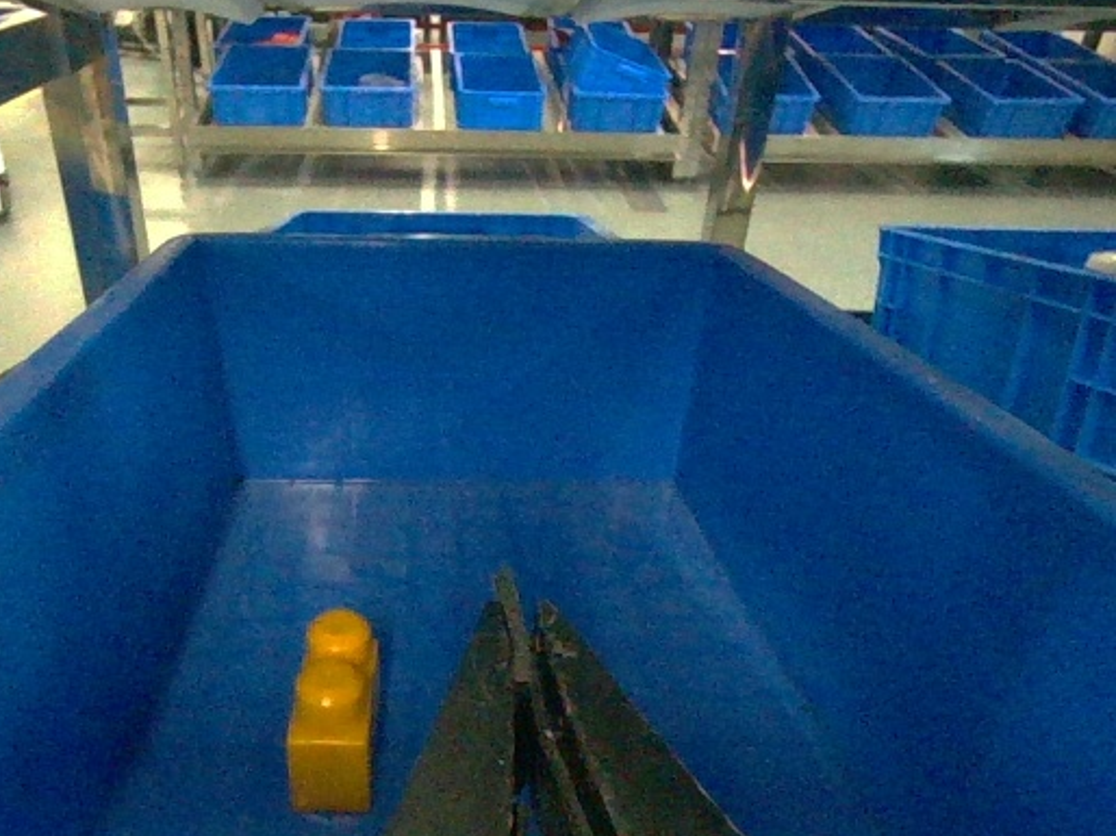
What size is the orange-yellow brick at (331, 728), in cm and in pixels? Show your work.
Physical span ≈ 8.1 cm
Edges: (325, 811), (340, 608)
Span in the image = sqrt((340 - 325)^2 + (811 - 608)^2) = 204 px
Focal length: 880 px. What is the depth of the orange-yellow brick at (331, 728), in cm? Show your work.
Depth = focal length * physical span / span in the image = 880 * 8.1 / 204 = 34.9 cm
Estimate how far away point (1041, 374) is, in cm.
69.5
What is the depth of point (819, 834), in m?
0.351
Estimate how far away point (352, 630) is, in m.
0.366
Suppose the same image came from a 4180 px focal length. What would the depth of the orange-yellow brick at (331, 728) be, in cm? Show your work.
Depth = focal length * physical span / span in the image = 4180 * 8.1 / 204 = 166.0 cm
